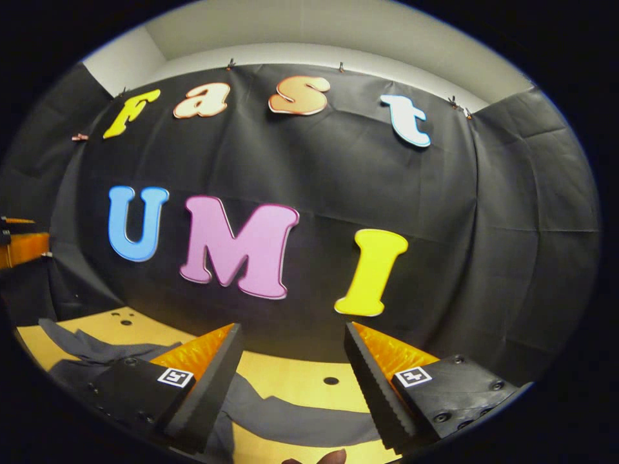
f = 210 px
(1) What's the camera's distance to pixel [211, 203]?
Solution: approx. 22.1 in
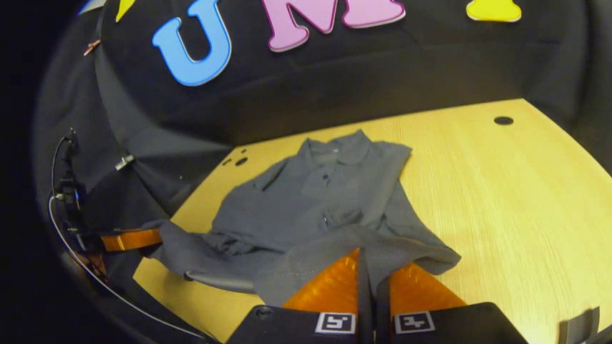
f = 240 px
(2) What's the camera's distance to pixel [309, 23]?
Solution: approx. 18.0 in
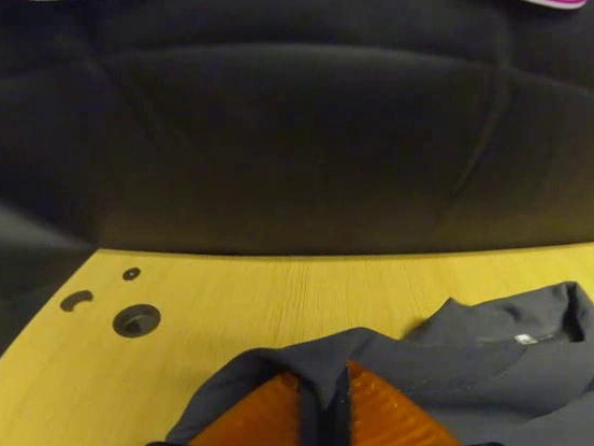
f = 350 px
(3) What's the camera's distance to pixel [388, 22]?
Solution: approx. 8.0 in
